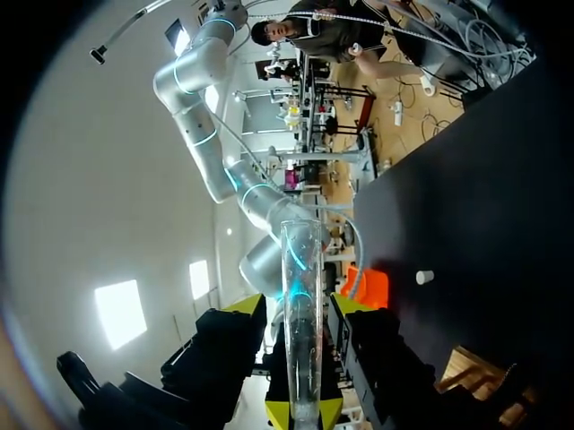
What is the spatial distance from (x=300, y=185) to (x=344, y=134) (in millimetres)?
2170

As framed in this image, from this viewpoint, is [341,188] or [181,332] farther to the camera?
[341,188]

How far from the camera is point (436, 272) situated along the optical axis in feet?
0.768

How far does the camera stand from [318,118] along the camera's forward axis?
13.230 feet

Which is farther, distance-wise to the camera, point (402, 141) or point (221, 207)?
point (221, 207)

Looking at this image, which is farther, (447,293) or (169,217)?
(169,217)

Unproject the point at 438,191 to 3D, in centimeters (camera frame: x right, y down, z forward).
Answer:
(21.5, -5.0, 22.8)

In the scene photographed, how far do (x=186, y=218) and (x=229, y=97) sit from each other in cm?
351.7

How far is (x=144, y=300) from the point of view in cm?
150.5

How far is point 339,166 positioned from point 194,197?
2846 mm

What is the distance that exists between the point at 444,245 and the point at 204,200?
3744 mm

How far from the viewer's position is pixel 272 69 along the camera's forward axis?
108.54 inches

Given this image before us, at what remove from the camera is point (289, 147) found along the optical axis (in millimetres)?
5518

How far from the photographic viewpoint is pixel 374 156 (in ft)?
6.614

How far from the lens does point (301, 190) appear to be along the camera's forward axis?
5062 mm

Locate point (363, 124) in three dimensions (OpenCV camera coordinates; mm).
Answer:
(865, -1291, 2100)

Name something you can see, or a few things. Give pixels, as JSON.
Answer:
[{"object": "glass tube", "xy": [302, 296]}]

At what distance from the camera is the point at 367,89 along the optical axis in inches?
71.48
